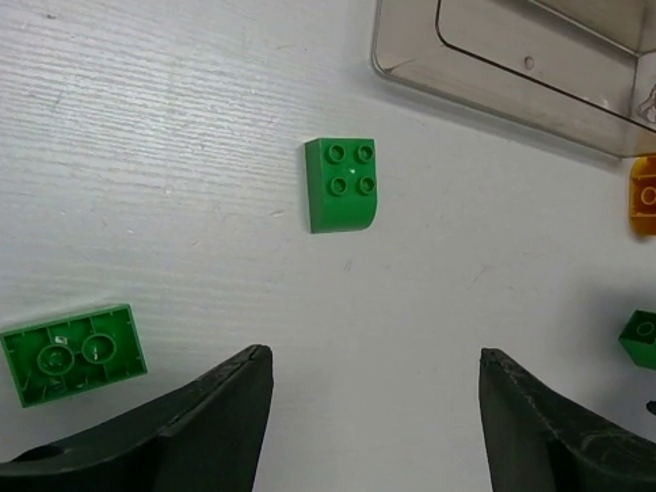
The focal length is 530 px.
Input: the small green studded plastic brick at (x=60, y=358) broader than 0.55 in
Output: Yep
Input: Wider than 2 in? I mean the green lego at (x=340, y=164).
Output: Nope
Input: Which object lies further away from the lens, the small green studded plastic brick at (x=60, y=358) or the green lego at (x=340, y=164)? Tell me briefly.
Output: The green lego is deeper.
